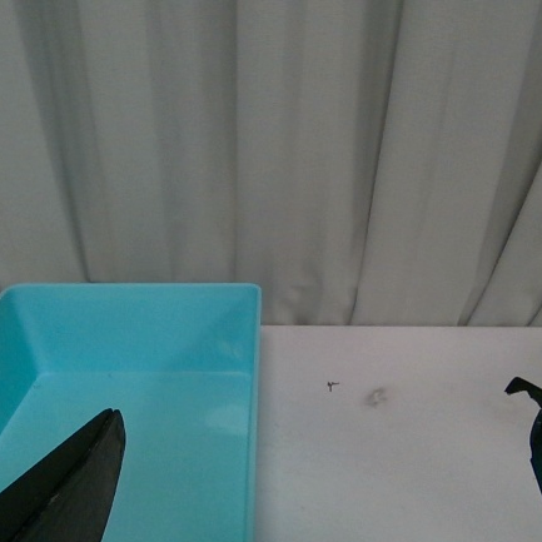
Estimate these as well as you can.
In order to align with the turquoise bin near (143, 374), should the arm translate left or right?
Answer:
Left for the turquoise bin.
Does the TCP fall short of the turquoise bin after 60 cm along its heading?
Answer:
no
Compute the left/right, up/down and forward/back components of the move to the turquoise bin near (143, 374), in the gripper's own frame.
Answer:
Move 14.3 cm to the left, 25.1 cm down and 33.9 cm forward.
